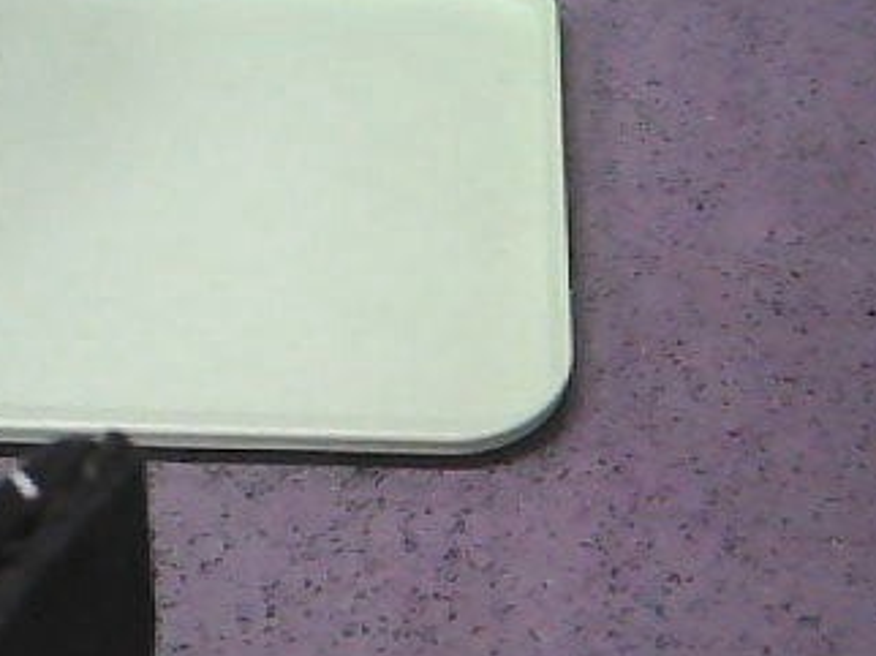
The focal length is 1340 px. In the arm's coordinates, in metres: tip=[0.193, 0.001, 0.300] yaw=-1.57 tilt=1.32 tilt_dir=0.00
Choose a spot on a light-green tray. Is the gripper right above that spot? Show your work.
Light-green tray: pixel (9, 194)
Where the gripper would land: below the image
Gap right in the image ≈ -0.168 m
Gap up in the image ≈ 0.284 m
Image right, in the arm's axes = (cos(yaw), sin(yaw)) = (cos(-1.57), sin(-1.57)) = (0.001, -1.000)
Image up, in the arm's axes = (-sin(yaw), cos(yaw)) = (1.000, 0.001)
Move = gap right * image right + gap up * image up = -0.168 * (0.001, -1.000) + 0.284 * (1.000, 0.001) = (0.284, 0.168) m
Goal = tip + move = (0.193, 0.001) + (0.284, 0.168) = (0.477, 0.169) m
Length of the move = sqrt(0.284^2 + 0.168^2) = 0.330 m
Lined up (within 0.02 m)? 0.330 >= 0.02, so no
